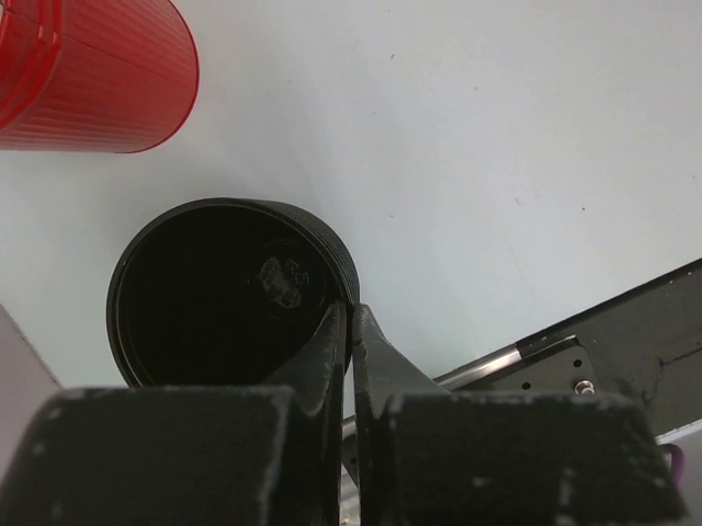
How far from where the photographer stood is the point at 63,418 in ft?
0.110

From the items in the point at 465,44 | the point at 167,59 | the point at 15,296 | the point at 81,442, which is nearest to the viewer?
the point at 81,442

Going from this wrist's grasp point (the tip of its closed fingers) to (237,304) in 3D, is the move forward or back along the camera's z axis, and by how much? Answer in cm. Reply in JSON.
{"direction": "forward", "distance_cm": 8.9}

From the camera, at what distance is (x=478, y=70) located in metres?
0.267

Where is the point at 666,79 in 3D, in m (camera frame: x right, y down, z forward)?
(0.198, -0.119, 0.270)

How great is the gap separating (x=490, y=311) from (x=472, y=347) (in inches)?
1.20

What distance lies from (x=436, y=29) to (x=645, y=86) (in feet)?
0.457

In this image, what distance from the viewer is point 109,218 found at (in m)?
0.288

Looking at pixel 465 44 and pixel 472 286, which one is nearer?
pixel 465 44

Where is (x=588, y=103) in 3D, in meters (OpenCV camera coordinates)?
(0.150, -0.105, 0.273)

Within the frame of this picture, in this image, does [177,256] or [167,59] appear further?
[167,59]

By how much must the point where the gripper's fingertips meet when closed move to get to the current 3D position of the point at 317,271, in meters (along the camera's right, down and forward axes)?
(-0.021, -0.015, 0.111)

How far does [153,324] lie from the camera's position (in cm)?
17.8

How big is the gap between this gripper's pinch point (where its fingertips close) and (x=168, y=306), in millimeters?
89

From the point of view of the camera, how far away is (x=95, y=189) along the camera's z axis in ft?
0.928

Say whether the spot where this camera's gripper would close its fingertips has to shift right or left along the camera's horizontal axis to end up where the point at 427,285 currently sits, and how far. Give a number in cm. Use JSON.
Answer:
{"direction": "right", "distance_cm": 5.3}

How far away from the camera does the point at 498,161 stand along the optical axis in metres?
0.282

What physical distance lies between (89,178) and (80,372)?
14.4cm

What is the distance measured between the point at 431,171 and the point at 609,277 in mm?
150

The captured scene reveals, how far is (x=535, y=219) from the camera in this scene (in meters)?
0.292

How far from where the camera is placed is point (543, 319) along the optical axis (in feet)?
1.018

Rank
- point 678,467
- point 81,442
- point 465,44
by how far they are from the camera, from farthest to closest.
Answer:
point 678,467, point 465,44, point 81,442

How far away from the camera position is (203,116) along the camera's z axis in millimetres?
273

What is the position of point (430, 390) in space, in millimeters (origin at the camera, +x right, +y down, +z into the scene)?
(14, 22, 77)

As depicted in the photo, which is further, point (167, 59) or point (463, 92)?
point (463, 92)

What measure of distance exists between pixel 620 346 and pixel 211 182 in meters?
0.315

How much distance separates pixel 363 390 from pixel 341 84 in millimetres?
234
